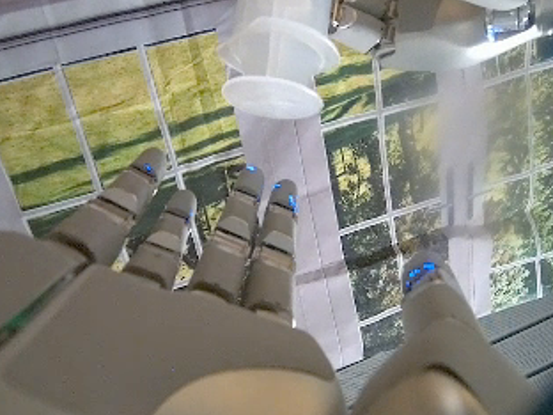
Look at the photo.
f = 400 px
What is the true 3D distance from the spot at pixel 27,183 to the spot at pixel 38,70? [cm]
17

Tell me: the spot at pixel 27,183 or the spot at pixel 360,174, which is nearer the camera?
spot at pixel 27,183

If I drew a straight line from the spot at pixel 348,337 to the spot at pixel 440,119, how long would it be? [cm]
45

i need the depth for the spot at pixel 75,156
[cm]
64

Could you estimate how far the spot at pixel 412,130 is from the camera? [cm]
76

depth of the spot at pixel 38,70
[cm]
60

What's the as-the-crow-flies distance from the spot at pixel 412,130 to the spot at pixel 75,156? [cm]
60

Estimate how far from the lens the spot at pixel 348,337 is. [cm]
85

